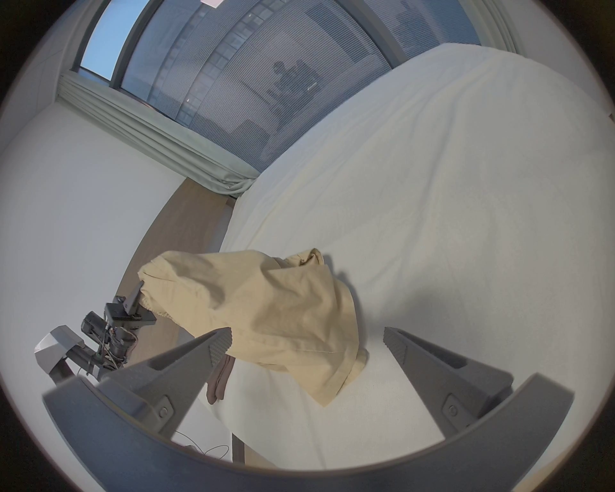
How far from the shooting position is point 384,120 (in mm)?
406

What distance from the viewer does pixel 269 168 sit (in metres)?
1.105

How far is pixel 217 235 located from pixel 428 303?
1.247 metres

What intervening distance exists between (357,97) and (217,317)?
3.457 feet

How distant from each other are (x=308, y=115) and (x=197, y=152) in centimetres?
83.9

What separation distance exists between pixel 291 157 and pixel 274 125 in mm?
456

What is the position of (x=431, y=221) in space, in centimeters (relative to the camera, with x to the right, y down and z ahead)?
(18.8, -3.7, 21.3)

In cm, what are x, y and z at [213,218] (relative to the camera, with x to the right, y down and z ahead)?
(-69.9, -20.9, 113.7)

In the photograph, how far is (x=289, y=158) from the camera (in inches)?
34.41

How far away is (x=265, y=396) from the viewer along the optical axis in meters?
0.282

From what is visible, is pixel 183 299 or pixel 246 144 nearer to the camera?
pixel 183 299

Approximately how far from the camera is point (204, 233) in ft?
3.453

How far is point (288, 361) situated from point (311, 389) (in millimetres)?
66

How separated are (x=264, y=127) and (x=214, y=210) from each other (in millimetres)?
729

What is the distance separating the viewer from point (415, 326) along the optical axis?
0.176 m

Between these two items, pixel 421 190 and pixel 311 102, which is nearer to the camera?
pixel 421 190

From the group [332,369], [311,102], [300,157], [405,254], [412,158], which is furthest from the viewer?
[311,102]

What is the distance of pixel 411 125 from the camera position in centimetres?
31.7

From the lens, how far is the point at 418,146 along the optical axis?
0.281 meters

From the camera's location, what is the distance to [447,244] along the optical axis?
0.185 m

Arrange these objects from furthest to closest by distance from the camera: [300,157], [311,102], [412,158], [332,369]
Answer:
[311,102]
[300,157]
[412,158]
[332,369]

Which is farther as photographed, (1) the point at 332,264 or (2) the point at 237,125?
(2) the point at 237,125

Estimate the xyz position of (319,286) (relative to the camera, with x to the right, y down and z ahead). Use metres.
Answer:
(0.016, 0.049, 0.202)
